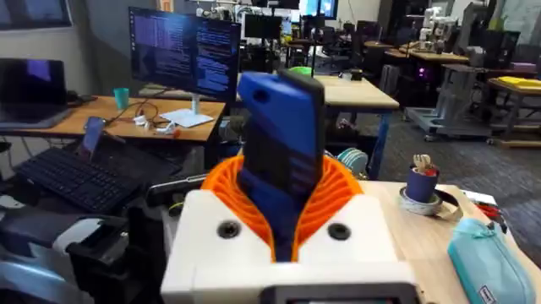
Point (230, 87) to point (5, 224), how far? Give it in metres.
1.101

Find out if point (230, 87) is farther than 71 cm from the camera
Yep.

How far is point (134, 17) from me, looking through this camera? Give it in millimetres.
1452

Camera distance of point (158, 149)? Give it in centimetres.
134.5

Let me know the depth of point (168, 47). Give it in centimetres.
143.9

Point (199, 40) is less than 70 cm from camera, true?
Nope.

